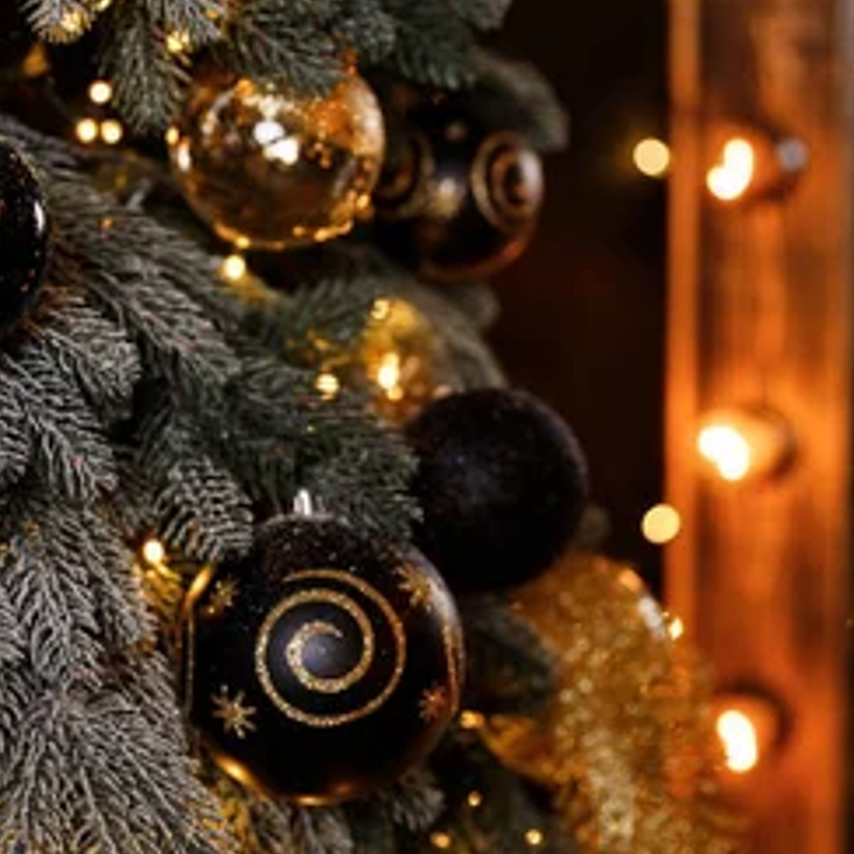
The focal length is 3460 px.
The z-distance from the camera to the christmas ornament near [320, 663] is 1054 millimeters.
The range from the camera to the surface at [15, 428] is 1009 millimeters.
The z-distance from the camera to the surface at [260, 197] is 1136 millimeters.
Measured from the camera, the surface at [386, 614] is 1060 millimeters away.
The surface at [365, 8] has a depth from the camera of 1137 millimeters.
